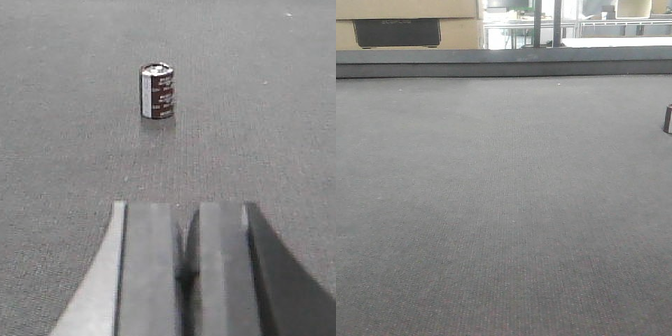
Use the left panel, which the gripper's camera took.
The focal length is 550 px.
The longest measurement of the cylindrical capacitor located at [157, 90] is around 48 mm.
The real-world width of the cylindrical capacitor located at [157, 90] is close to 29 mm.
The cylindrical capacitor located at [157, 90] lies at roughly 466 mm from the camera.
